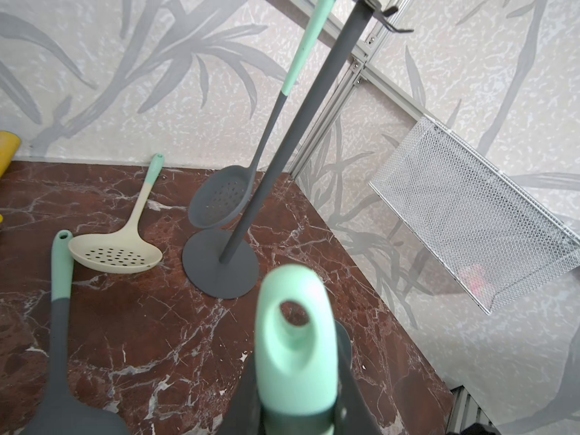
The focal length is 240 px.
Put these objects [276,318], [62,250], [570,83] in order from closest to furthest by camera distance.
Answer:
[276,318] → [62,250] → [570,83]

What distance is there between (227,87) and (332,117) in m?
0.339

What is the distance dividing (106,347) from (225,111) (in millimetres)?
462

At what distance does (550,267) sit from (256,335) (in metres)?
0.607

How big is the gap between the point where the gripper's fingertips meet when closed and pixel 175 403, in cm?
28.8

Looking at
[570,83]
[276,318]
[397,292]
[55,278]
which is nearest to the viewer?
[276,318]

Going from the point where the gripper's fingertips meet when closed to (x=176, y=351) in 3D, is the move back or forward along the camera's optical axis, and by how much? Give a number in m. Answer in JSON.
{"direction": "forward", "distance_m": 0.235}

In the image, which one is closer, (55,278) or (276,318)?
(276,318)

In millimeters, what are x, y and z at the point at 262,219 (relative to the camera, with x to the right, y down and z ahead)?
(-64, 5, 594)

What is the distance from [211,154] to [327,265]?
0.393 metres

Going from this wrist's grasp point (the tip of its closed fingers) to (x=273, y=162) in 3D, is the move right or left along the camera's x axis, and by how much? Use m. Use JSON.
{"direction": "left", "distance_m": 0.027}

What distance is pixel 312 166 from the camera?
0.824 meters

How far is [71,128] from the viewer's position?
429 millimetres

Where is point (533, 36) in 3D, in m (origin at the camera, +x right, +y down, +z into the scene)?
(0.471, -0.326, 0.440)

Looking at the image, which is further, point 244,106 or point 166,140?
point 244,106

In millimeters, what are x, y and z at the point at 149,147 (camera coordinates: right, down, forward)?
(-291, -137, 528)

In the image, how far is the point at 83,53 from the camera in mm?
372

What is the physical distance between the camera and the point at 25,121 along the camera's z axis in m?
0.391

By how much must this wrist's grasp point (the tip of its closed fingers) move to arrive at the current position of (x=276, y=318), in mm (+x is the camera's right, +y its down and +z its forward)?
(-9, -25, -31)

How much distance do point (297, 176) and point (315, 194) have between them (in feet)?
0.307

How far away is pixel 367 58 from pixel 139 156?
0.601 m

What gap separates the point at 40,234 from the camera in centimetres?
34.1

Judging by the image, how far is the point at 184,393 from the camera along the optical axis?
0.306m

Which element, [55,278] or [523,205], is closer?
[55,278]

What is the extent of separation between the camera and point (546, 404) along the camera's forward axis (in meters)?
0.472

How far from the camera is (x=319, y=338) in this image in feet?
0.200

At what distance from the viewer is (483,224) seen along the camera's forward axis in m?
0.494
